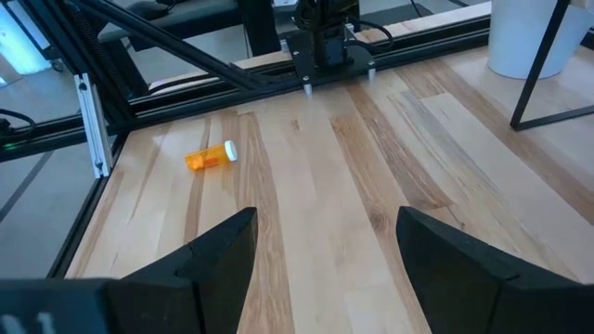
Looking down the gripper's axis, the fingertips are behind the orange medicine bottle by 282 millimetres.
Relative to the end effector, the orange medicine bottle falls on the left.
